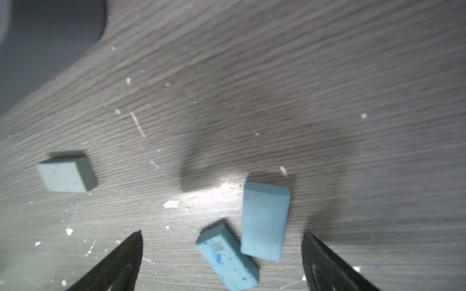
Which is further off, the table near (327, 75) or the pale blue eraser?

pale blue eraser

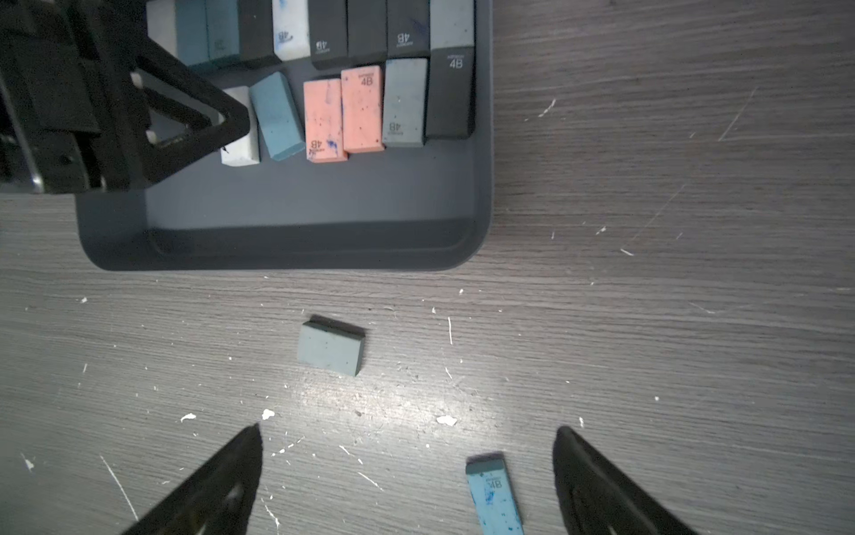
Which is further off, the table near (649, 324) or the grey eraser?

grey eraser

